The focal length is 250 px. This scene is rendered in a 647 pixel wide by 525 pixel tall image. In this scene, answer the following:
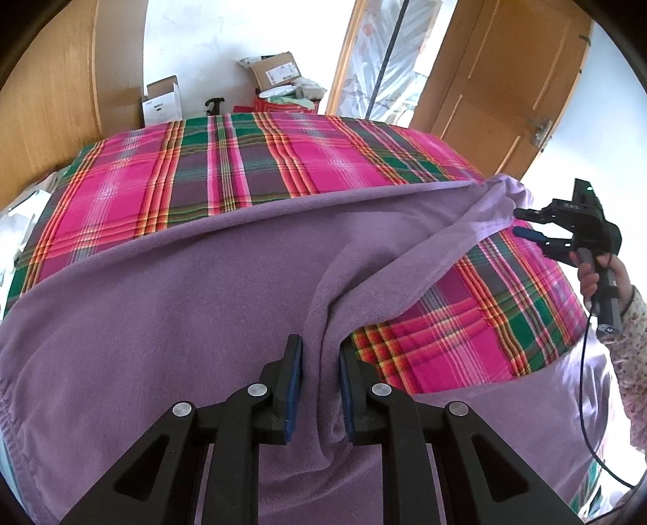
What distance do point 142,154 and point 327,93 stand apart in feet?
4.00

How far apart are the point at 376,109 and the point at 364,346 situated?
1947 mm

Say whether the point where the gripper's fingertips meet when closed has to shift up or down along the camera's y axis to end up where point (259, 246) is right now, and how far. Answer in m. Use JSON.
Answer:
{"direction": "up", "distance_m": 0.057}

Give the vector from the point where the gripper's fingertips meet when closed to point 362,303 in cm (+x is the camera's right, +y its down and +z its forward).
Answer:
(2.3, -2.0, 0.9)

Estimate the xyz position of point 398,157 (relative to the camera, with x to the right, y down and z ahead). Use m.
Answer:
(0.122, -0.190, 0.351)

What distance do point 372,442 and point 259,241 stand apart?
15.0 centimetres

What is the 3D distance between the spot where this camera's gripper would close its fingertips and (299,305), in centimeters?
3.2

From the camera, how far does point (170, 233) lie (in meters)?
0.16

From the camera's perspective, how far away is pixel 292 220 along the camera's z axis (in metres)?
0.20

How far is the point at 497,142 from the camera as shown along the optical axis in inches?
39.37

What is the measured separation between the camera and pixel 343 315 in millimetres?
133

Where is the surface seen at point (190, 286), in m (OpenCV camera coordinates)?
(-0.085, 0.006, 0.145)

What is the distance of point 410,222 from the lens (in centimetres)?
23.5

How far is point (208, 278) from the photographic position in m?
0.15

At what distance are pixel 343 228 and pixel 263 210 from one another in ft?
0.22

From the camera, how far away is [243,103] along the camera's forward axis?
979mm

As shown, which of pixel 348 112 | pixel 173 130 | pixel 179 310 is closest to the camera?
pixel 179 310

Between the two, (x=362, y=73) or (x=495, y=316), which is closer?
(x=495, y=316)

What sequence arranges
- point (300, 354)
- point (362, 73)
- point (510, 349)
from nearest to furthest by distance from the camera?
point (300, 354) → point (510, 349) → point (362, 73)

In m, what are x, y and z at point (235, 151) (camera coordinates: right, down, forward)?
(-0.107, -0.155, 0.267)

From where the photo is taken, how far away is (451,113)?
1.25 meters

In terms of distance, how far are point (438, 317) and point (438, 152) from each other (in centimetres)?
40.3

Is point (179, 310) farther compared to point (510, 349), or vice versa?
point (510, 349)

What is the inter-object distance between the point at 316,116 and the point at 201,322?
42.8 cm

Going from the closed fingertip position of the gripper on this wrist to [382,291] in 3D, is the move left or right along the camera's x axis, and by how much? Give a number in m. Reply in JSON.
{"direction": "right", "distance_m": 0.036}

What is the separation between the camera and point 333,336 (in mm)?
121
